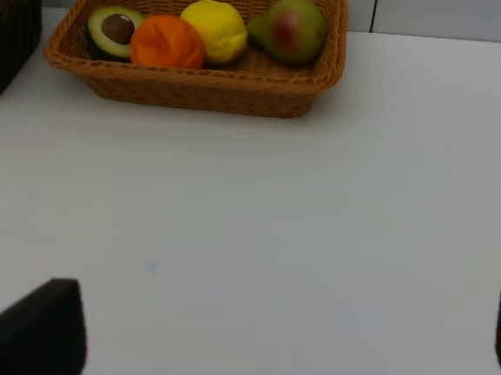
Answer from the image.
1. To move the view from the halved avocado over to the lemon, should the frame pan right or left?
Right
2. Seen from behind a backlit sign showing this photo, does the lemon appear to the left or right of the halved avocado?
Left
